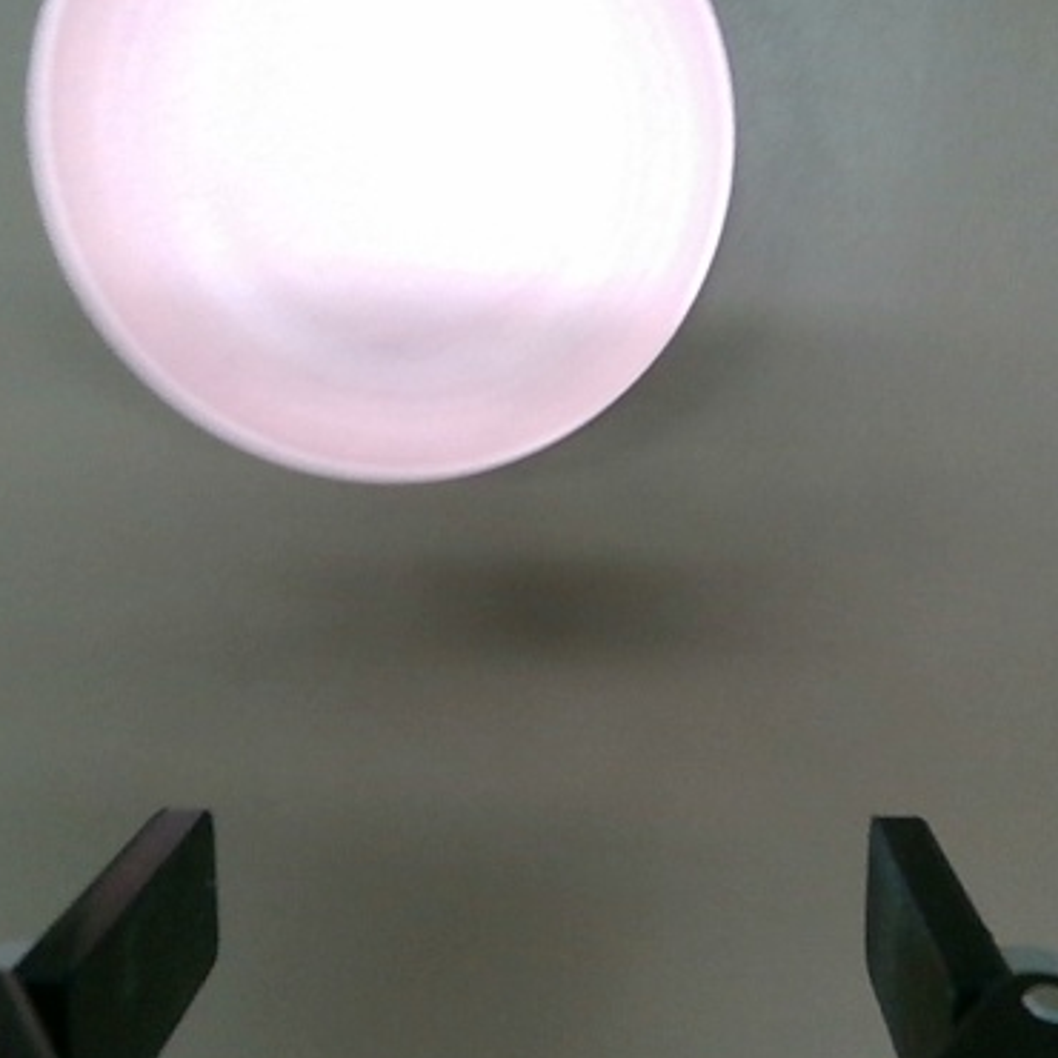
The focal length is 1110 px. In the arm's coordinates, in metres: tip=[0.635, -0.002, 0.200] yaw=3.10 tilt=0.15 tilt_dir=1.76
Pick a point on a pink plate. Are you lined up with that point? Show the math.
Pink plate: at (381, 92)
Where the gripper would land: (561, 469)
Error right in the picture ≈ -0.050 m
Error up in the picture ≈ 0.118 m
Picture right, in the arm's axes = (cos(yaw), sin(yaw)) = (cos(3.10), sin(3.10)) = (-0.999, 0.042)
Picture up, in the arm's axes = (-sin(yaw), cos(yaw)) = (-0.042, -0.999)
Move = error right × picture right + error up × picture up = -0.050 × (-0.999, 0.042) + 0.118 × (-0.042, -0.999) = (0.045, -0.120) m
Target = tip + move = (0.635, -0.002) + (0.045, -0.120) = (0.680, -0.122) m
Distance to move = √(0.045² + (-0.120)²) = 0.128 m
Lined up (within 0.02 m)? 0.128 ≥ 0.02, so no
